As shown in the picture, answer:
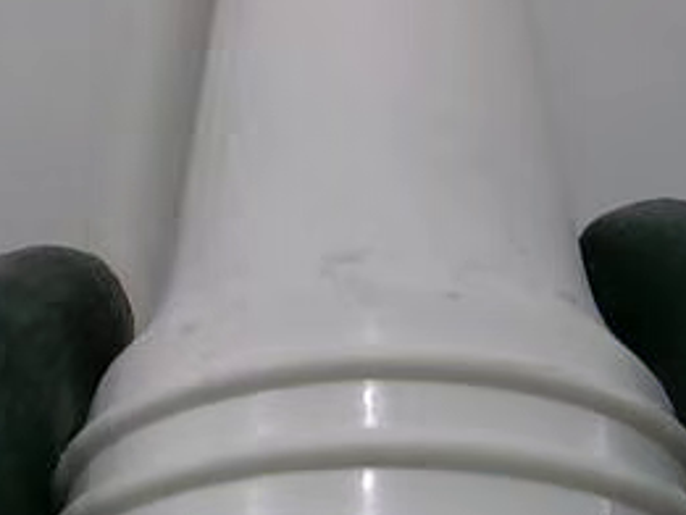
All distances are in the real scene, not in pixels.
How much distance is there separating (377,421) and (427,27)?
33 millimetres

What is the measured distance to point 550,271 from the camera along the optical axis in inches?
2.86

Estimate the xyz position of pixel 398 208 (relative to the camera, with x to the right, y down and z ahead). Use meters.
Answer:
(0.004, -0.003, 0.071)

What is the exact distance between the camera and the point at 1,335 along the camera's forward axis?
70 mm

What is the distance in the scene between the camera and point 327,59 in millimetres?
77

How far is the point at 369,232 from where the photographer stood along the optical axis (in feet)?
0.227

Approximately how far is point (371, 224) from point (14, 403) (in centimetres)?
2.5

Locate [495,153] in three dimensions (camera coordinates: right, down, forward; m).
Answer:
(0.011, -0.008, 0.077)

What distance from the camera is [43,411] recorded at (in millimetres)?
68

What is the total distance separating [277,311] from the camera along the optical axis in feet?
0.216

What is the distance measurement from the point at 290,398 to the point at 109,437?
0.013m

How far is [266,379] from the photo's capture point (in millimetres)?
62

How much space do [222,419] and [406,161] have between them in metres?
0.022

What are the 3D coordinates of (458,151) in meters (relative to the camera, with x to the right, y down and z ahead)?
(0.008, -0.008, 0.075)

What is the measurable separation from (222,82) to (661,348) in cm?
3.8

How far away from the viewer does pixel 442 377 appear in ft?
0.202

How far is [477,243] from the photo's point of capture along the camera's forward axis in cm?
7.0
